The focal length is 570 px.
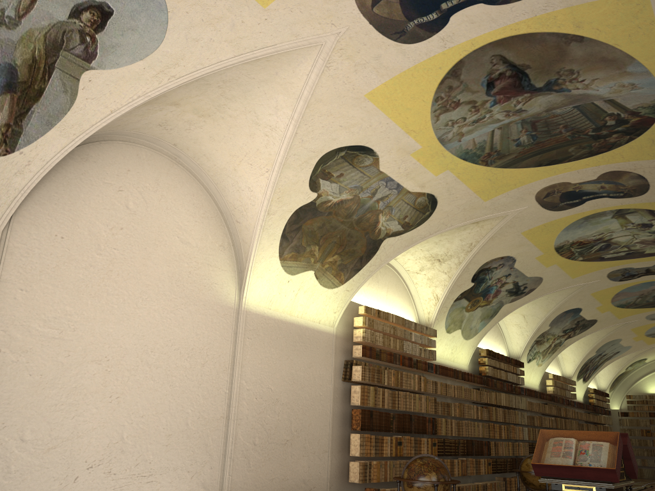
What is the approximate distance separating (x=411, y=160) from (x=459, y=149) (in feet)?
3.24

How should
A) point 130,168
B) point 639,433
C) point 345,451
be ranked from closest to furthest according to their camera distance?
1. point 130,168
2. point 345,451
3. point 639,433

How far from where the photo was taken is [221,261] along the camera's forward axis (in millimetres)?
11151

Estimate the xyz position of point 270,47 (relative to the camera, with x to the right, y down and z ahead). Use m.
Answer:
(-0.83, -3.04, 8.24)

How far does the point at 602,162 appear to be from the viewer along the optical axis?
11994mm

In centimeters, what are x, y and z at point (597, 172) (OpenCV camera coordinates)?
(595, -186, 1248)

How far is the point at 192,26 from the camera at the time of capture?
7.64m

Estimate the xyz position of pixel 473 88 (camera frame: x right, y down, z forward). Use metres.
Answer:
(2.49, -2.87, 9.67)

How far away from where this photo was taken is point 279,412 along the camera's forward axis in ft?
38.5

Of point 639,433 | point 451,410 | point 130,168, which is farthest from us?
point 639,433

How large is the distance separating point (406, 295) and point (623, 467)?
331 inches

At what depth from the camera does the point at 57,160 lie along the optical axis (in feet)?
26.4

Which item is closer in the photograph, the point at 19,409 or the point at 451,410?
the point at 19,409

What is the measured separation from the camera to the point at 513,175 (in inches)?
497

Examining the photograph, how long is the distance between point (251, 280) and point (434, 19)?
5.93 meters

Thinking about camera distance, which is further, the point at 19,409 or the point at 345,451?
the point at 345,451

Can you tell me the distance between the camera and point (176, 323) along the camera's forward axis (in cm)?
1006

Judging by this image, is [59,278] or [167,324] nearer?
[59,278]

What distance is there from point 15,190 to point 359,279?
802cm

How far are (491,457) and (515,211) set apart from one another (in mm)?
10508

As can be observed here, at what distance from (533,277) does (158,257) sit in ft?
42.4

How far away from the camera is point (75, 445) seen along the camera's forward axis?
326 inches

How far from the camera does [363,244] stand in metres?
13.2
